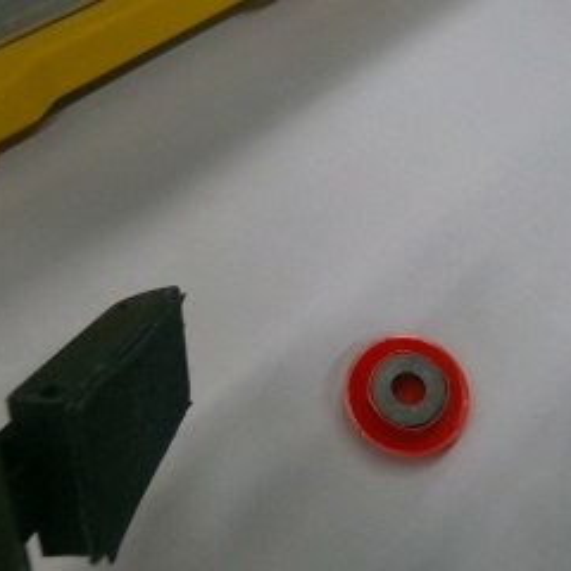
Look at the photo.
> The red disc at pixel x=419, y=441 wider than 10 millimetres?
(1) No
(2) Yes
(2)
> Quick check: is the small red wheel at pixel x=405, y=388 more than 66 millimetres wide?
(1) No
(2) Yes
(1)
